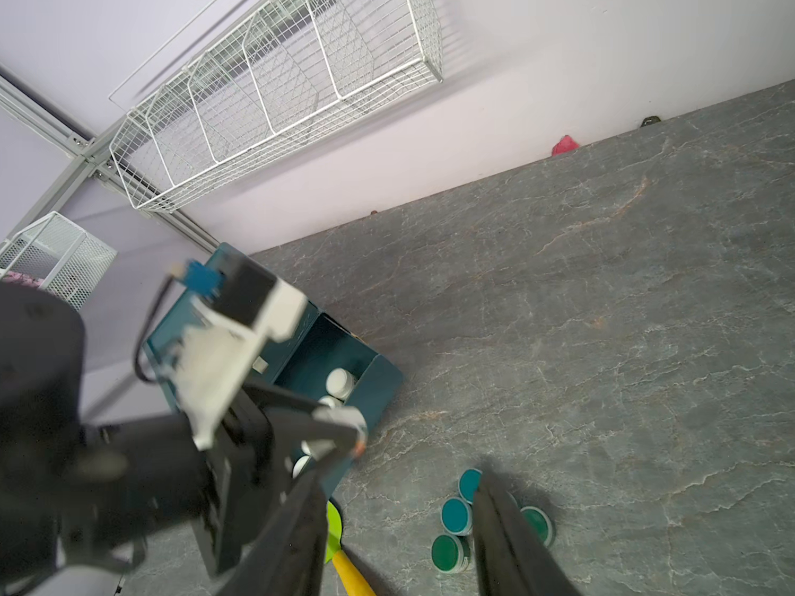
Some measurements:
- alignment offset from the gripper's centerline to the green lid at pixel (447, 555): Right by 54mm; down by 315mm.
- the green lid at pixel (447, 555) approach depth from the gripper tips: 161mm.
